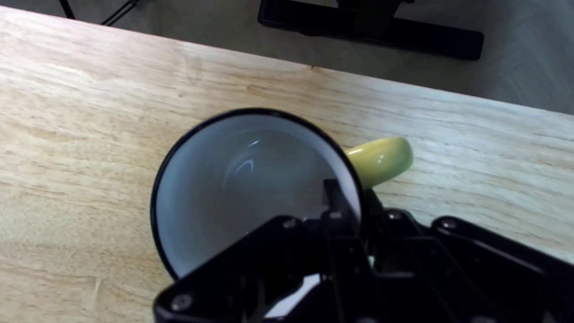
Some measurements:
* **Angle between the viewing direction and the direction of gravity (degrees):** 4
